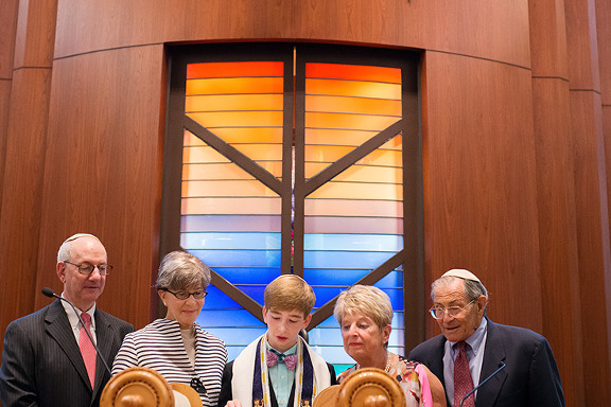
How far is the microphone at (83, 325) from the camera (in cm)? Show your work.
Edges: (43, 287), (111, 371)
Physical size parallel to the image plane ≈ 39.2 cm
Size in the image = √((111 − 43)² + (371 − 287)²) = 108 px
Focal length ≈ 740 px
Distance from the camera = focal length × physical size ÷ size in the image = 740 × 39.2 ÷ 108 = 268.6 cm
